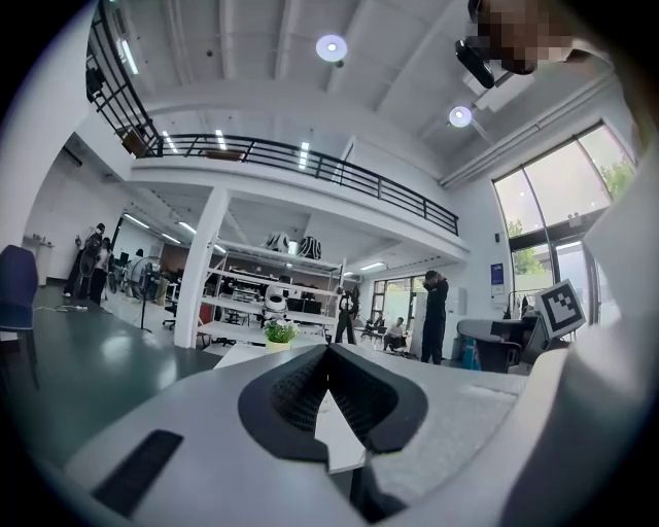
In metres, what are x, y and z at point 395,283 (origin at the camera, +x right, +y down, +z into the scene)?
(2.621, 0.711, 5.601)

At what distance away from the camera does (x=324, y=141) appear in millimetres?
4569

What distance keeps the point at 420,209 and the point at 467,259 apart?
1754 mm

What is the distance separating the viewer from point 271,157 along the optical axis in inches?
94.34

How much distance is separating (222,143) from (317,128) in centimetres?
330.3

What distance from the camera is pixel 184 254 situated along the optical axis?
239.62 inches

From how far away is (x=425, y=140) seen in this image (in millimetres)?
3322

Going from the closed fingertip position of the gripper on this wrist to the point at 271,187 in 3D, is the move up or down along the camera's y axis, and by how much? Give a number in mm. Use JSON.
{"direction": "up", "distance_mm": 1210}

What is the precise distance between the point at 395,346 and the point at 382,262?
2428 millimetres

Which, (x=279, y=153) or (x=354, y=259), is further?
(x=354, y=259)

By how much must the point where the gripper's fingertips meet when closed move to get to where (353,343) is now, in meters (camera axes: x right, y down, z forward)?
(0.156, 0.430, 0.781)

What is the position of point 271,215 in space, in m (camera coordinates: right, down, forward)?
(-1.195, -1.062, 3.151)

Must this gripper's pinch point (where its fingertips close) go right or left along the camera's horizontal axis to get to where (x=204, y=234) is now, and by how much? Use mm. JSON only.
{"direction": "left", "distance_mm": 1680}

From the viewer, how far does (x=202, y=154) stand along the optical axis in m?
2.083

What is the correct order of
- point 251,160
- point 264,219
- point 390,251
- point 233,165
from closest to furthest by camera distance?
point 233,165, point 251,160, point 264,219, point 390,251

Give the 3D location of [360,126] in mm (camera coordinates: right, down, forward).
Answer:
(875, -3592, 3172)

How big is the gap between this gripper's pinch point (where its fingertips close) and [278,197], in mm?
2383

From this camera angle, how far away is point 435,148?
136.35 inches

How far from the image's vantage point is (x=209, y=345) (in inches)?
86.27

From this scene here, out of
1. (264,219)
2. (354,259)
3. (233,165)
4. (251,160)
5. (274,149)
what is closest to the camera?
(233,165)

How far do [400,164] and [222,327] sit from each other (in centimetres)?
516.0

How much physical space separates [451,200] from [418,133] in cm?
217.5

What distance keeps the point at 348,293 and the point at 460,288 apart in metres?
3.455

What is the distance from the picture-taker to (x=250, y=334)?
6.757ft

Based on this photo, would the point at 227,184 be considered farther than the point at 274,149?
No

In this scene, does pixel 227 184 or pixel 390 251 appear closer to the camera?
pixel 227 184

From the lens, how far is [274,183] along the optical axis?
213.2cm
